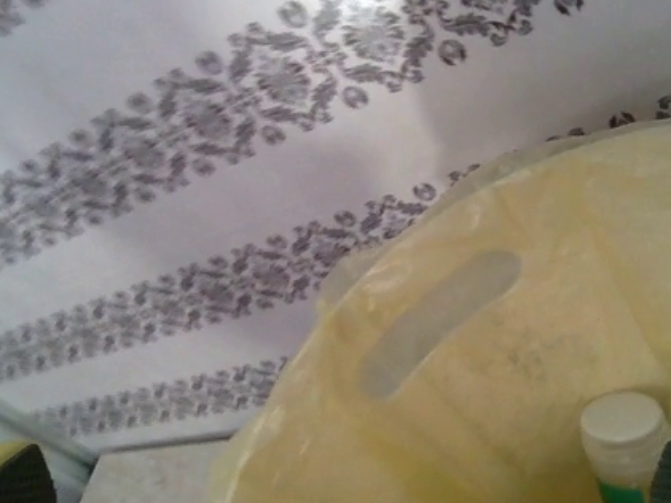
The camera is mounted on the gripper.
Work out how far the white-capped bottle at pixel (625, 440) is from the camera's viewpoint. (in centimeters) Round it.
30
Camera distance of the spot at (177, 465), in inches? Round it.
29
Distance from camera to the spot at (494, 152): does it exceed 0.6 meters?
no
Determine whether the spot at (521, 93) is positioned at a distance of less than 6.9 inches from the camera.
no
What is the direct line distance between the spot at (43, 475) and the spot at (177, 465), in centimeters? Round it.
69
